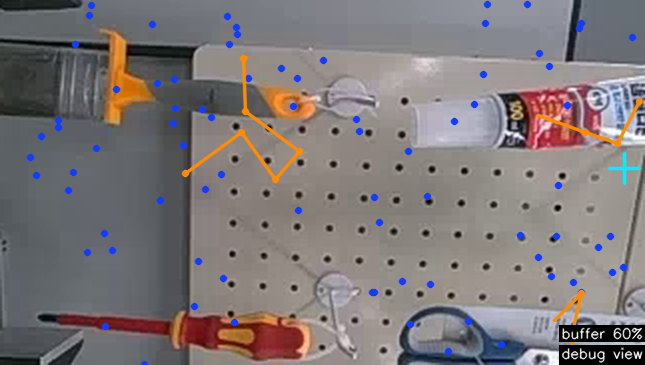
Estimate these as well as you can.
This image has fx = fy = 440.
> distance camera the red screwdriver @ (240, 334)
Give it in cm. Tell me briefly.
That's 30.4 cm.
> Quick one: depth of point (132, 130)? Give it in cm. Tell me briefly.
Approximately 39.9 cm.
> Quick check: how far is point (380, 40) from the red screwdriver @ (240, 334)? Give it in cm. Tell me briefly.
Just about 28.0 cm.
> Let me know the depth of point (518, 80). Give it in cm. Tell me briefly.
Depth: 37.8 cm.
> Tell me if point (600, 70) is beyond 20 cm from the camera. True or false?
true
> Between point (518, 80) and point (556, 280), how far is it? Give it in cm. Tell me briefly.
Somewhere around 18.5 cm.
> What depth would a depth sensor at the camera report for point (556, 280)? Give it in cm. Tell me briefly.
It's 41.0 cm away.
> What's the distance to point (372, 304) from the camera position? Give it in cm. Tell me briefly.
Estimated at 40.4 cm.
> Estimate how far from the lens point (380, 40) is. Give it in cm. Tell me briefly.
It's 40.1 cm away.
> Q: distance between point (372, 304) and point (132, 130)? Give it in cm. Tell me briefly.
Somewhere around 27.7 cm.
